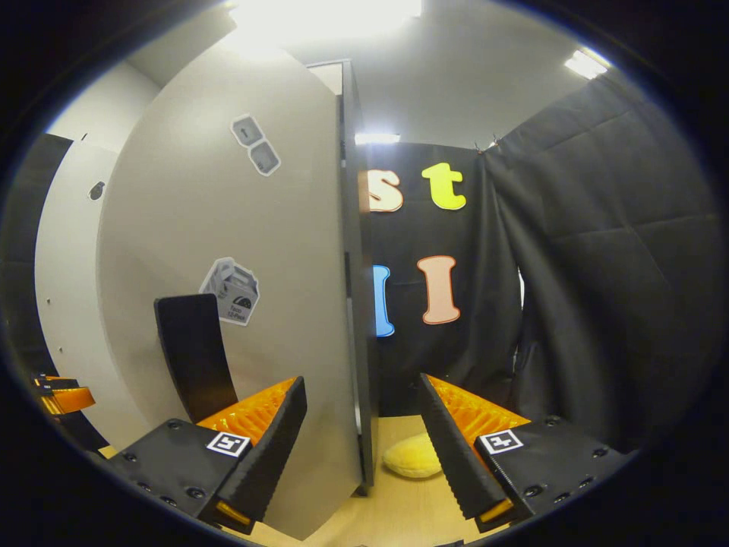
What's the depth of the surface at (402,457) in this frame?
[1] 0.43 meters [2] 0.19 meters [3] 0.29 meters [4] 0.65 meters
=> 1
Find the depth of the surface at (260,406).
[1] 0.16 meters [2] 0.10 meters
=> 2
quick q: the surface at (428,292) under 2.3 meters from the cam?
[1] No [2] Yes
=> 2
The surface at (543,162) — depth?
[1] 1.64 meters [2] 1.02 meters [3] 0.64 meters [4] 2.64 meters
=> 3
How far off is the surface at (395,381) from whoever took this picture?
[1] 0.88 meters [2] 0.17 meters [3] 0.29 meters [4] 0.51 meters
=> 1
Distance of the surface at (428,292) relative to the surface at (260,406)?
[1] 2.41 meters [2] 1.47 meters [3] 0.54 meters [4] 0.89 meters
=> 4
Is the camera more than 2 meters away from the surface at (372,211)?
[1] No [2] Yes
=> 1
